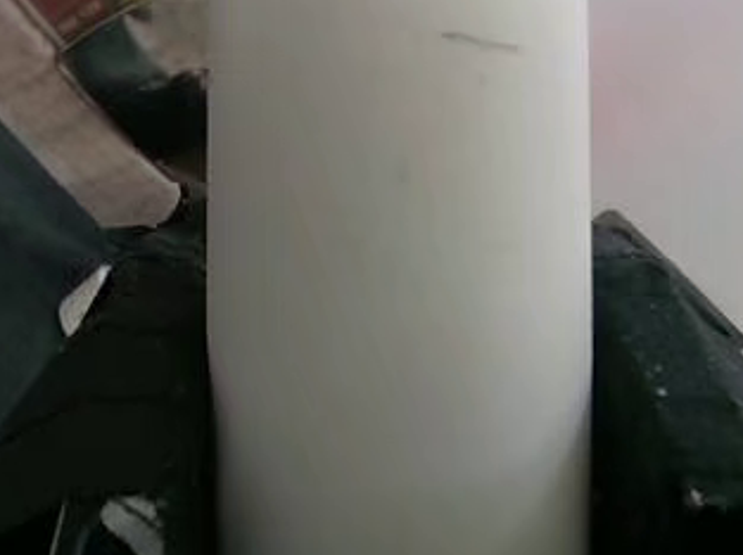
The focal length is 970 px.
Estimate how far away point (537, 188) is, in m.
0.064
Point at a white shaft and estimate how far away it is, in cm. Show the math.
Position in the image: (402, 157)
Endpoints: (212, 144), (585, 144)
Apparent span = 585 - 212 = 373 px
Physical span ≈ 2.6 cm
Depth = focal length · physical span / apparent span = 970 · 2.6 / 373 = 6.8 cm
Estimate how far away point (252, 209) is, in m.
0.065
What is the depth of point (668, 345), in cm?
6.8
